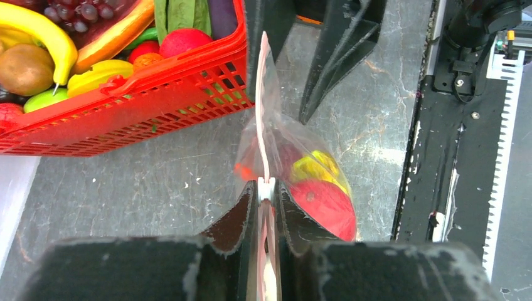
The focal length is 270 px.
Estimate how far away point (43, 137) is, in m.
0.364
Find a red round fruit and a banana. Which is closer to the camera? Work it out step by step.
Red round fruit: pixel (185, 39), depth ≈ 31.4 cm
Banana: pixel (19, 18), depth ≈ 36.6 cm
Comparison: 31.4 < 36.6
Closer to the camera: red round fruit
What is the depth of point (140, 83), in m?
0.262
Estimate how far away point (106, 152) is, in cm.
53.6
